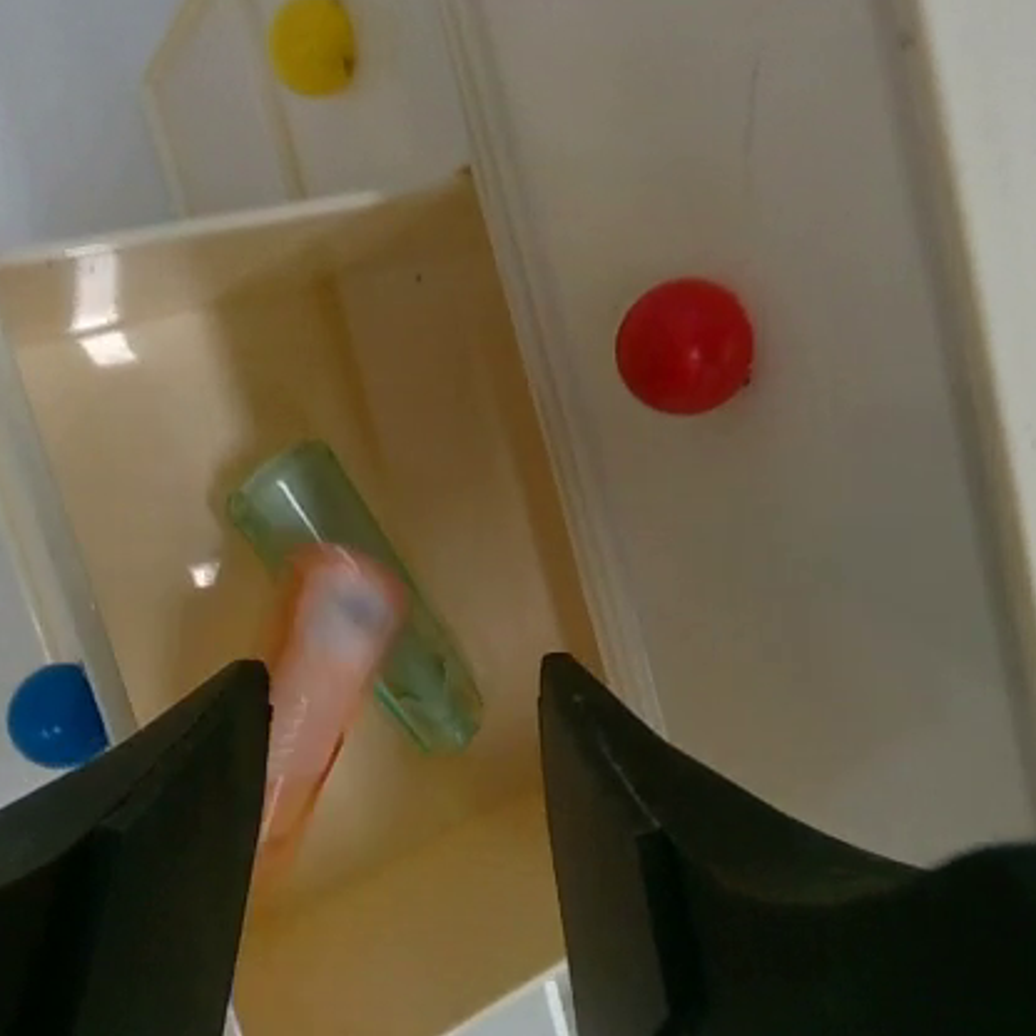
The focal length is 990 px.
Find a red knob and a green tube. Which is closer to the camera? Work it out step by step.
Red knob: pixel (683, 349), depth ≈ 13.5 cm
Green tube: pixel (305, 496), depth ≈ 22.1 cm
Depths: 13.5 < 22.1
Closer to the camera: red knob
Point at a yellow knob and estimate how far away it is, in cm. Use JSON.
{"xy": [312, 41], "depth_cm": 19.3}
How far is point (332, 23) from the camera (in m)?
0.191
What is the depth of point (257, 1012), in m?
0.193
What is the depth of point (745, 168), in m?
0.125
